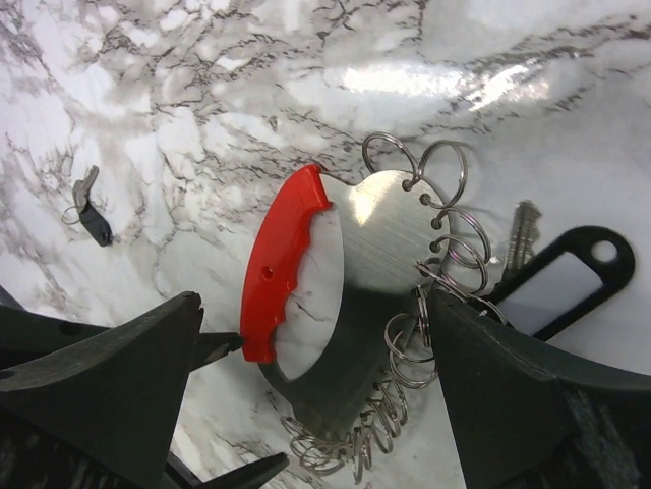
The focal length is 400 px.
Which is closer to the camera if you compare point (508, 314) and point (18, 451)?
point (18, 451)
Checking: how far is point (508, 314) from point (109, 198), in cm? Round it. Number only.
28
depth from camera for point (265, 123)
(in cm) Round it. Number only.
18
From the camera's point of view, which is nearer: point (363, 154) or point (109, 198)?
point (363, 154)
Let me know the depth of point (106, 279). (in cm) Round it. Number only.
33
